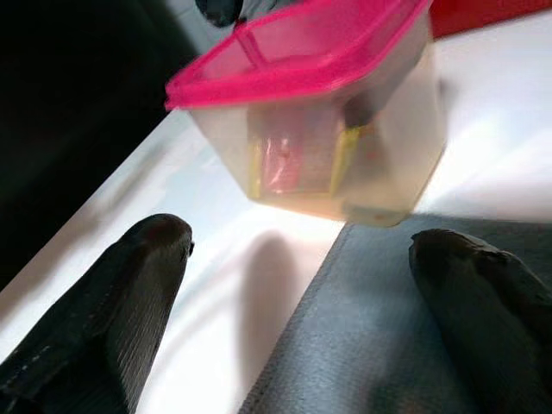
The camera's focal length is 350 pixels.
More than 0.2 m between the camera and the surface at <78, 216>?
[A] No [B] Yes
B
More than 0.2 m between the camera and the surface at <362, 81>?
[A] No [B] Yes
A
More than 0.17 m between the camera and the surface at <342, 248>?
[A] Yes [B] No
B
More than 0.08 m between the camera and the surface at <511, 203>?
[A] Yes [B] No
A
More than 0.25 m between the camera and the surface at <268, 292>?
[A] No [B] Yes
A
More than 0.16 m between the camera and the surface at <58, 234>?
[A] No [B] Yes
B
